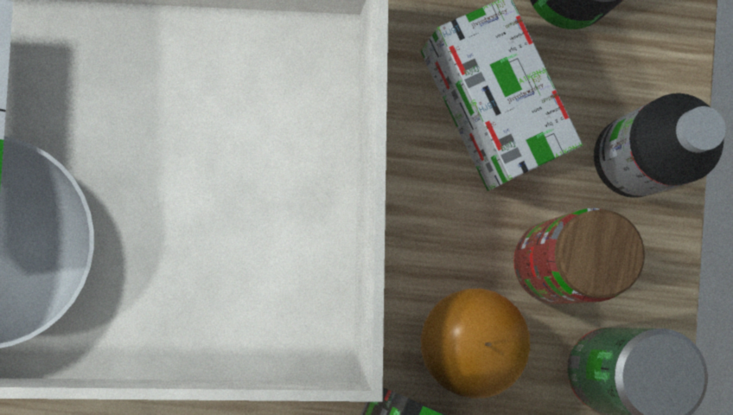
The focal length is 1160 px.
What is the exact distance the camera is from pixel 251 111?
89.7 cm

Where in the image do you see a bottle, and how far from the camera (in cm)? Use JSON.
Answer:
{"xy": [659, 146], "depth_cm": 81.7}

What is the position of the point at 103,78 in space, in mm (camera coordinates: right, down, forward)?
(-201, -99, 886)

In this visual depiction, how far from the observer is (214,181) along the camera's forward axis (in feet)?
2.91

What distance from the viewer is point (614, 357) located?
0.80 m

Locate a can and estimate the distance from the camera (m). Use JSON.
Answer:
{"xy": [638, 372], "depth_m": 0.790}

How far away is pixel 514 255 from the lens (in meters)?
0.91

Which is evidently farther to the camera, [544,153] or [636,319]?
[636,319]

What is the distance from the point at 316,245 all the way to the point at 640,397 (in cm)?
26.6

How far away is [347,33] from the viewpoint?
91.1cm

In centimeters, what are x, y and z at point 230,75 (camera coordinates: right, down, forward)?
(-10.5, -10.2, 89.8)

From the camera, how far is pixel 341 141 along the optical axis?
90.3cm

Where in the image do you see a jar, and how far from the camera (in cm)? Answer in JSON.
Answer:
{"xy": [579, 257], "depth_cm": 78.9}

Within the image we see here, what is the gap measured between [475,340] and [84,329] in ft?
0.95

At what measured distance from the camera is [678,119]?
80.3 centimetres

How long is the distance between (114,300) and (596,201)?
384 millimetres

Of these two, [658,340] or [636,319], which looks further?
[636,319]

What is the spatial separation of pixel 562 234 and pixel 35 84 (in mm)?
409

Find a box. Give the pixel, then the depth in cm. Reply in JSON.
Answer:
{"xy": [499, 92], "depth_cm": 84.3}

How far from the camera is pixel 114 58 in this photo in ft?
2.92

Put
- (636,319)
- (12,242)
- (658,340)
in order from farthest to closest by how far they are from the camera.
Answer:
(636,319) → (12,242) → (658,340)
